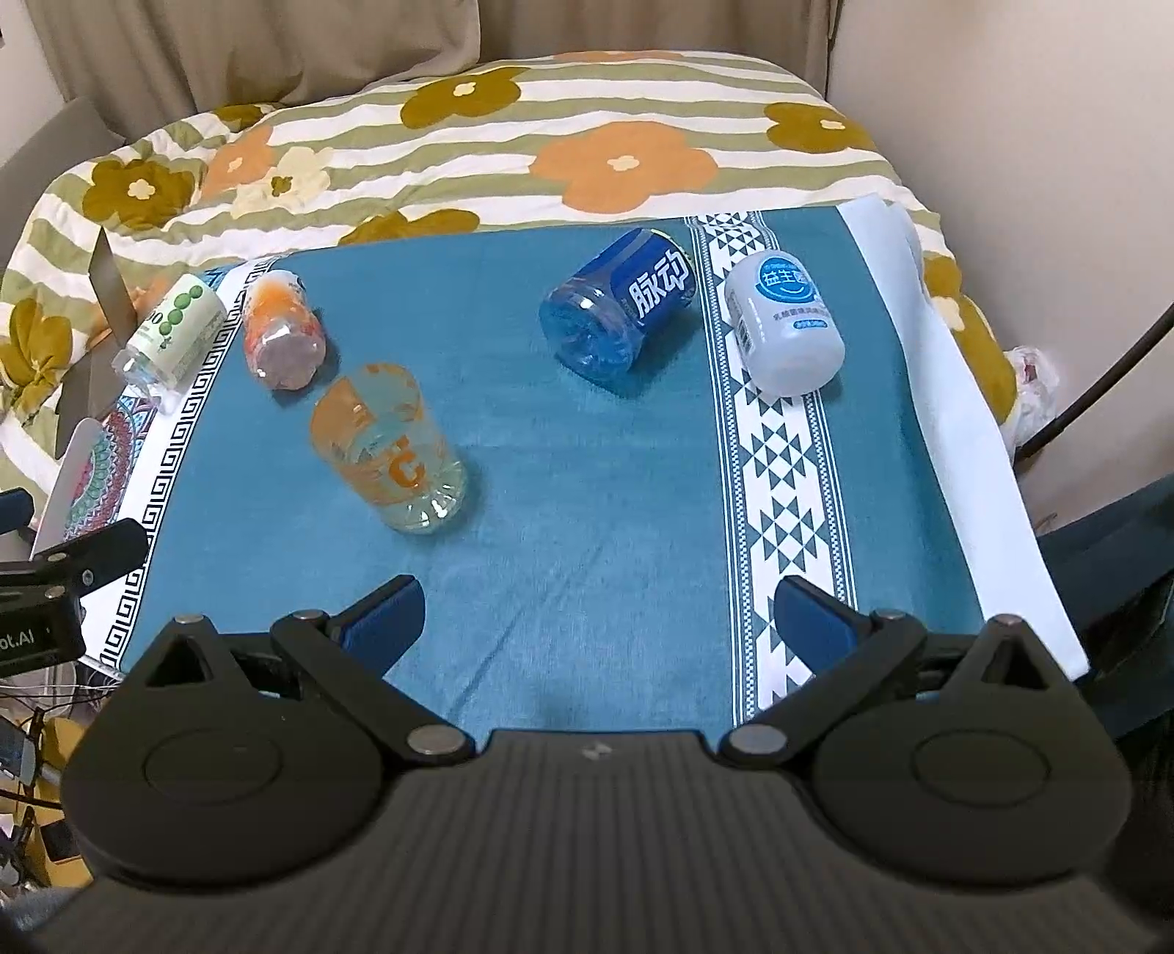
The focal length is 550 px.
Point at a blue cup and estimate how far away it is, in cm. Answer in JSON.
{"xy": [620, 308], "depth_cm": 29.9}
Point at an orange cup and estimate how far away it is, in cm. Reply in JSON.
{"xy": [282, 337], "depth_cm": 31.8}
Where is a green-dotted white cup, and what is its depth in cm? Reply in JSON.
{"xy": [169, 337], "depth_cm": 34.0}
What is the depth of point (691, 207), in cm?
71.8
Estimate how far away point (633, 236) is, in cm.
32.9
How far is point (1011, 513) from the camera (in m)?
0.221
